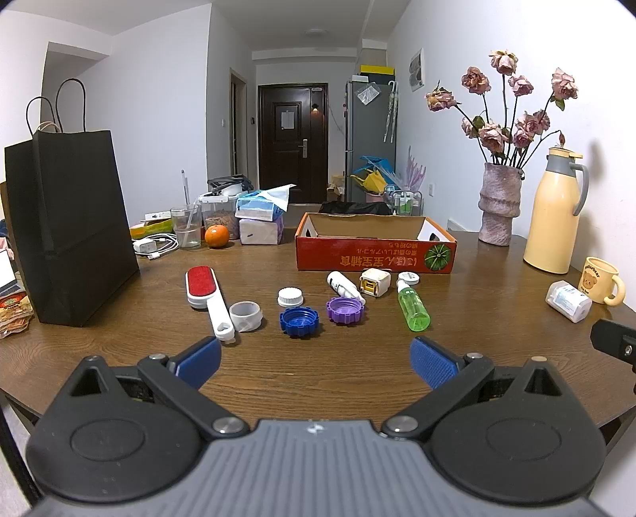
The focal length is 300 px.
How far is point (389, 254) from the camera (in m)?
0.577
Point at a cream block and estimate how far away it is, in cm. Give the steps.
Position in the image: (374, 281)
Edge pixels: (371, 296), (378, 269)
Apparent span = √((378 − 371)² + (296 − 269)²) = 28 px
True span ≈ 4.9 cm
Distance from the camera = focal length × true span ÷ apparent span = 300 × 4.9 ÷ 28 = 52.5 cm
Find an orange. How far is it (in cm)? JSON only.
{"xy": [216, 236], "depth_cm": 72.2}
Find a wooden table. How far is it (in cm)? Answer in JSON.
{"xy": [318, 378], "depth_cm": 32.2}
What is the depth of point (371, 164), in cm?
292.2
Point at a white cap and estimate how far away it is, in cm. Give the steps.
Position in the image: (290, 296)
Edge pixels: (277, 300), (302, 295)
Apparent span = √((302 − 277)² + (300 − 295)²) = 25 px
True span ≈ 4.2 cm
Distance from the camera = focal length × true span ÷ apparent span = 300 × 4.2 ÷ 25 = 50.4 cm
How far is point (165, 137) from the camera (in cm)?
261.2
